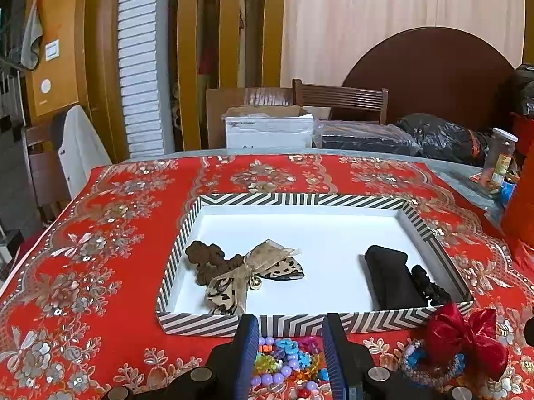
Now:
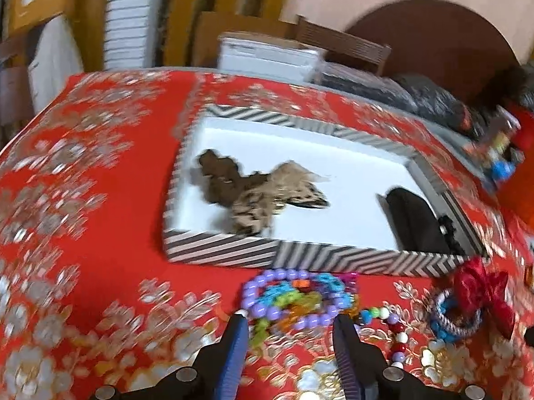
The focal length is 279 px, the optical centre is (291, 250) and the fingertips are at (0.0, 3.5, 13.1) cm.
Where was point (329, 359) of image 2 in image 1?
out of view
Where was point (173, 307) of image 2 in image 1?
[166, 368]
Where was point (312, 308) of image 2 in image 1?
[271, 369]
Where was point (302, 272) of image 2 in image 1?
[269, 338]
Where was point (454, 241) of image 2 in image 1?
[434, 289]
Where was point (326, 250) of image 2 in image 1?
[281, 320]
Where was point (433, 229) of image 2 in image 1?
[405, 284]
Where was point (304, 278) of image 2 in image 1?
[269, 343]
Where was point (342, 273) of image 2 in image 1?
[304, 337]
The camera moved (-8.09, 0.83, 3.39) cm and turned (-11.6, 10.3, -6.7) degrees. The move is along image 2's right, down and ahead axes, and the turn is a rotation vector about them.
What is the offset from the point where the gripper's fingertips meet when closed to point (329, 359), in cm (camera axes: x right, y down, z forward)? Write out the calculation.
Same point in image 1: out of view, so can't triangulate
Estimated depth ~ 18.4 cm
Right of the camera ~ 2.6 cm
Down from the camera ~ 7.6 cm
From the fingertips = (right, down, depth) - fingertips = (2.6, 7.6, 18.4) - (0.0, 3.5, 13.1) = (2.6, 4.1, 5.3) cm
If I closed now, would that point be between the fingertips? no
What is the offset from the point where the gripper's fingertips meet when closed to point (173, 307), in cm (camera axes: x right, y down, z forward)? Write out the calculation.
Same point in image 1: (166, 368)
Lens distortion: too large to triangulate
Estimated depth ~ 17.8 cm
Right of the camera ~ -8.2 cm
Down from the camera ~ 3.9 cm
From the fingertips = (right, down, depth) - fingertips = (-8.2, 3.9, 17.8) - (0.0, 3.5, 13.1) = (-8.2, 0.4, 4.7) cm
If I closed now, would that point be between the fingertips? no
